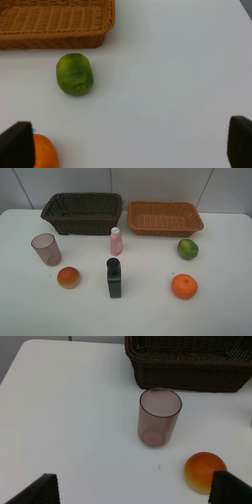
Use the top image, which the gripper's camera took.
According to the wrist camera, the orange at x=44, y=152 sits relative to the claw's center line at 15.8 cm down.
Along the gripper's pointing direction, the orange at x=44, y=152 lies ahead of the fingertips by 17.2 cm.
With respect to the gripper tips, the lateral displacement of the orange at x=44, y=152 is 10.3 cm left.
